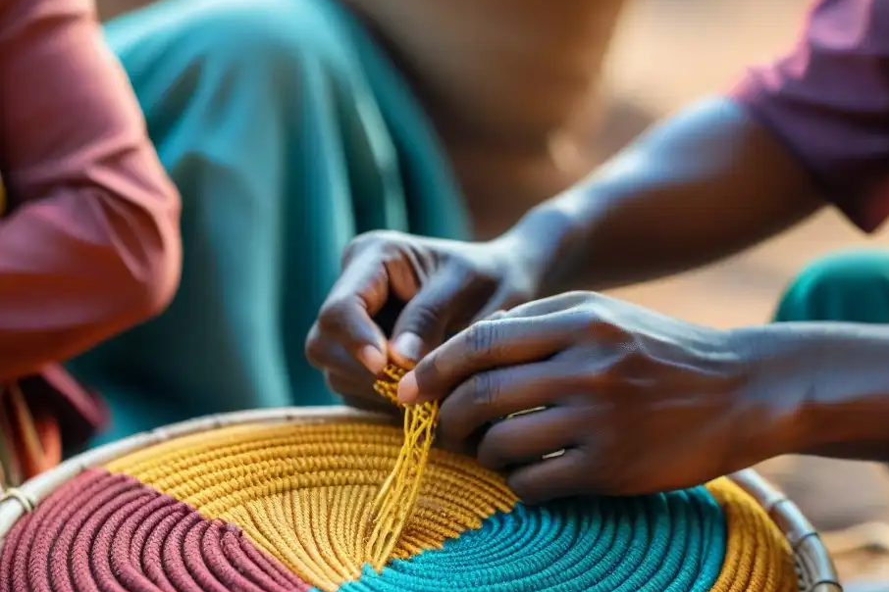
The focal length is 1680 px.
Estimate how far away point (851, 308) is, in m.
0.967
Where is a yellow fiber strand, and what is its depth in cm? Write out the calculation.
Position in the image: (402, 471)
Endpoints: (382, 568), (404, 371)
Size in the image = sqrt((404 - 382)^2 + (568 - 371)^2) = 198 px
True size: about 9.0 cm
Depth = focal length * true size / size in the image = 1680 * 9.0 / 198 = 76.4 cm
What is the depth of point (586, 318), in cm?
73.6
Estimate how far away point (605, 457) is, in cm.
73.8
